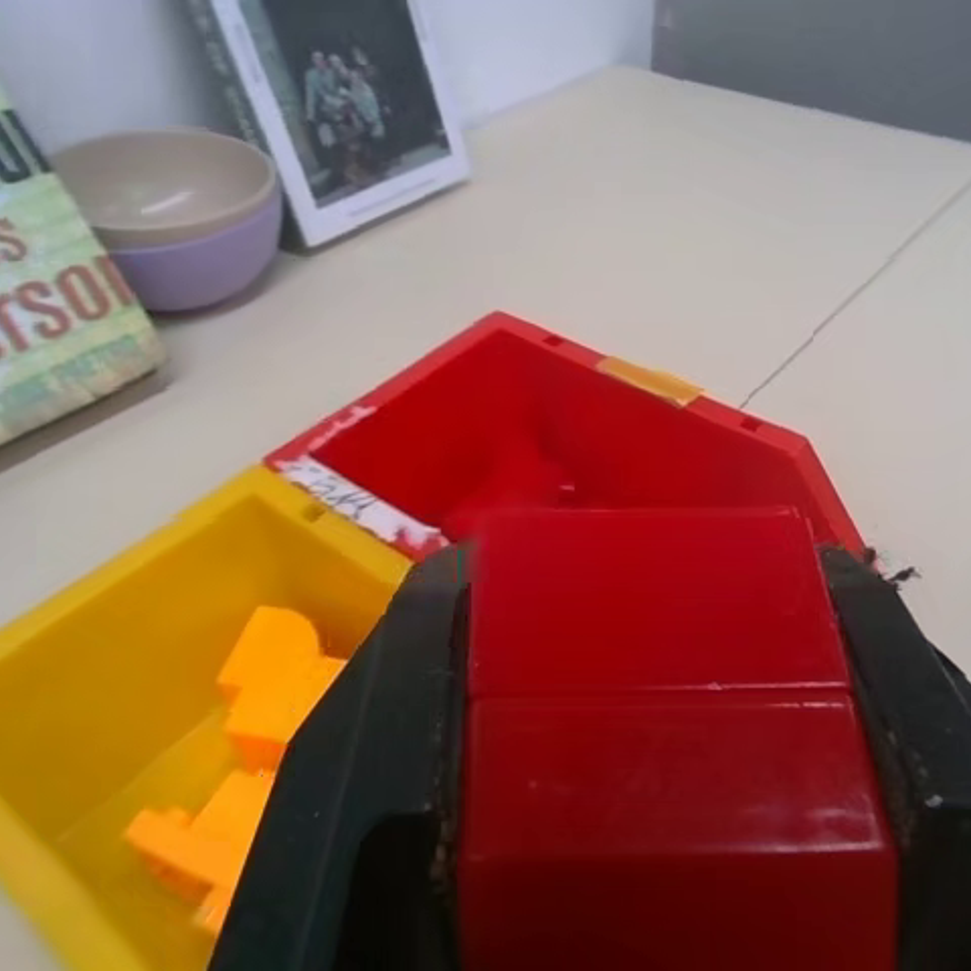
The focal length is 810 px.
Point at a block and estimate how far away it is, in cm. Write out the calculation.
Location: (278, 642)
Edges: (223, 665), (310, 622)
Size in pixels = √((310 - 223)² + (665 - 622)²) = 97 px
Real size ≈ 3.0 cm
Depth = focal length · real size / size in pixels = 810 · 3.0 / 97 = 25.1 cm
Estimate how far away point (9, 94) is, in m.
0.452
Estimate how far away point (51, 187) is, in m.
0.389
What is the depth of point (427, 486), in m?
0.320
